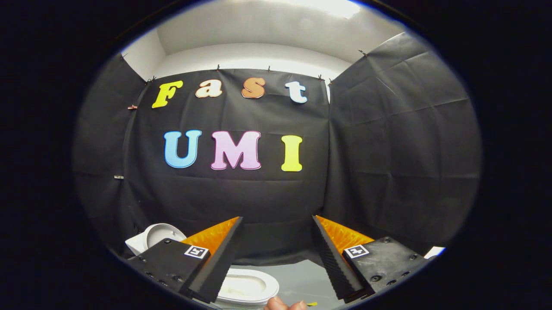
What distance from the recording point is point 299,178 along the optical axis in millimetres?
1013

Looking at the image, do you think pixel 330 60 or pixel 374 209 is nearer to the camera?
pixel 374 209

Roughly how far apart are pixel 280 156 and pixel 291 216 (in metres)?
0.51

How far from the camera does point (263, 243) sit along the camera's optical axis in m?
0.90

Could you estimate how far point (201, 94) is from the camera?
0.94 m

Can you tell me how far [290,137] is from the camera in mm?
1044

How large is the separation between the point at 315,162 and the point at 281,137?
1.084 ft

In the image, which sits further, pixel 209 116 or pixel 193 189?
pixel 209 116

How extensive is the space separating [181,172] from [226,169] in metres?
0.35

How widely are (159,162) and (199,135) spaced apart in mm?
415

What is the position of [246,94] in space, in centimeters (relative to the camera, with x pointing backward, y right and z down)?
(-102.4, -27.1, -62.3)

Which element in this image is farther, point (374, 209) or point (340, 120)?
point (340, 120)

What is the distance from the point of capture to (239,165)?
0.93 meters

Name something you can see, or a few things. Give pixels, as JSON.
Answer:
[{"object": "small white toilet", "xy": [248, 286]}]

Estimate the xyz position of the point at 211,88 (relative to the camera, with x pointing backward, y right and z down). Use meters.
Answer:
(-0.965, -0.594, -0.714)

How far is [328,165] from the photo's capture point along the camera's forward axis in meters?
1.08

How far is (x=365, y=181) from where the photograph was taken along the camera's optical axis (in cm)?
74.7

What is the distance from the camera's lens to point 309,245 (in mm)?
1003
